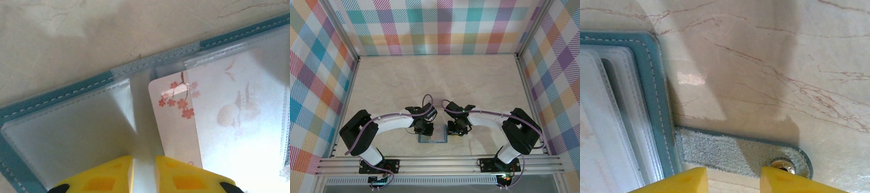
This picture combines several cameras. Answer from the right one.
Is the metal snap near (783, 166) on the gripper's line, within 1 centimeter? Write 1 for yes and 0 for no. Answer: 0
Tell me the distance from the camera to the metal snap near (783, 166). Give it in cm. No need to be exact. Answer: approx. 9 centimeters
